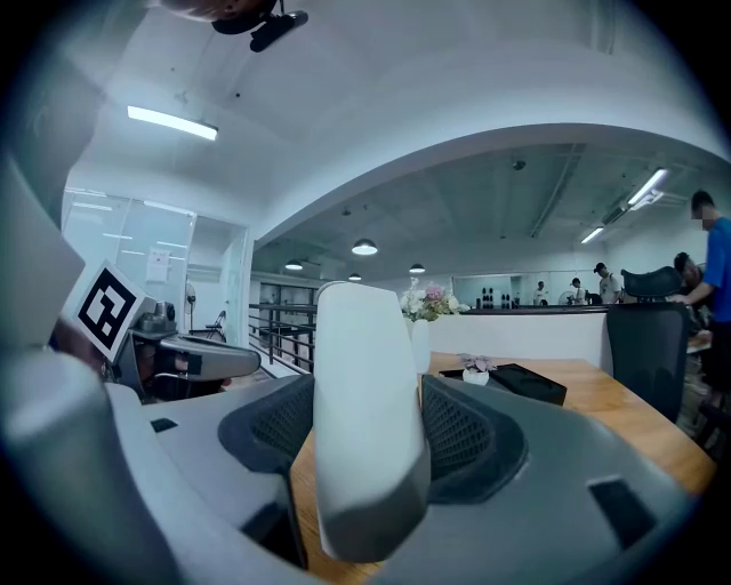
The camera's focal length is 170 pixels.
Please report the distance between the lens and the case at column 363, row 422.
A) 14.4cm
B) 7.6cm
B
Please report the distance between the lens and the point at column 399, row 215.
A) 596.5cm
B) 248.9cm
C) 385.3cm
C
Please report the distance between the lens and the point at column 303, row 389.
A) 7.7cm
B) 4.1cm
A
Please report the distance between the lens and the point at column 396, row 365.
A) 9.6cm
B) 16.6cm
A
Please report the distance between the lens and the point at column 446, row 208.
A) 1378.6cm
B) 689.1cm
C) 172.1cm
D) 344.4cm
D
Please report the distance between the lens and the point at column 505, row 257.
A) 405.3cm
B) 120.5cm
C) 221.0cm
A
